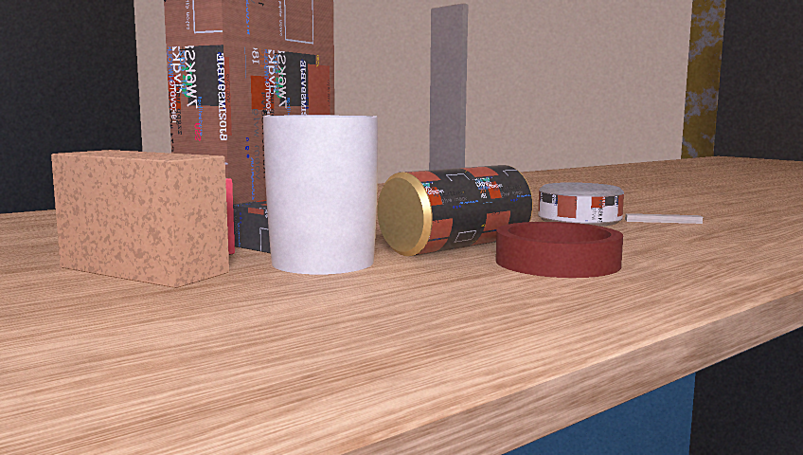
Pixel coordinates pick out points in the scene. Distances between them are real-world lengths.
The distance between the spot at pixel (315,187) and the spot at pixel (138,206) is 116 mm.
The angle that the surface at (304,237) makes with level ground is 87°.
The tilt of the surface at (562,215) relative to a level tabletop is 89°.
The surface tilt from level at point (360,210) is 88°.
